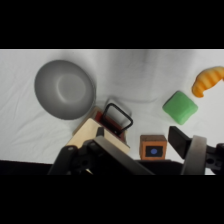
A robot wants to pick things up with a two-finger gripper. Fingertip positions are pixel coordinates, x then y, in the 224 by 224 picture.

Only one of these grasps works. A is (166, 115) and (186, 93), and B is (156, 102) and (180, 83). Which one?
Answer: A

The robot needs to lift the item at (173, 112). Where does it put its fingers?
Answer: [[167, 116], [192, 99]]

